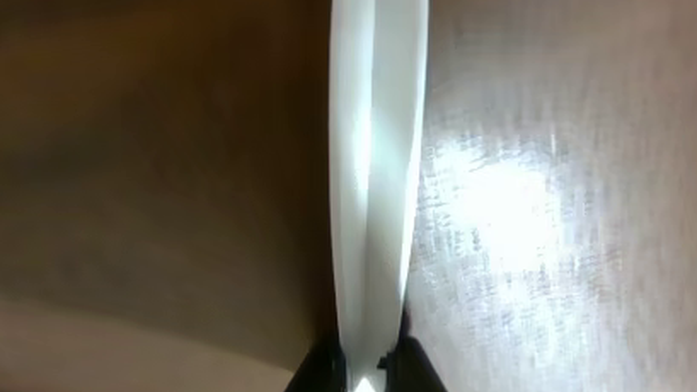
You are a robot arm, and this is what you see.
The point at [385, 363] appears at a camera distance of 8.6 centimeters.
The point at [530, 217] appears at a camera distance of 8.4 centimeters.
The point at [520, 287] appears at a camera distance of 9.3 centimeters.
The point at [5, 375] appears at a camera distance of 9.3 centimeters.
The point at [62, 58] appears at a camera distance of 6.4 centimeters.
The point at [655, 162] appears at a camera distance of 8.1 centimeters.
